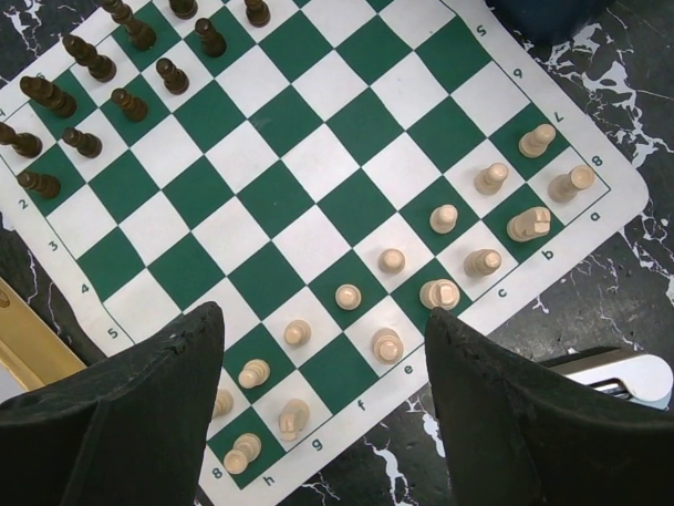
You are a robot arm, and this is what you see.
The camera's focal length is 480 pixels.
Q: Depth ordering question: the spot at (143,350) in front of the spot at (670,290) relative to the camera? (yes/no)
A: yes
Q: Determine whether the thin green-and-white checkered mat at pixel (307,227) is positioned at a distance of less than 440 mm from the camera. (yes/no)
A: yes
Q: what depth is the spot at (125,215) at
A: 314 mm
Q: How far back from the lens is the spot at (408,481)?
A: 290 mm
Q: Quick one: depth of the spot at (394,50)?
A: 314 mm
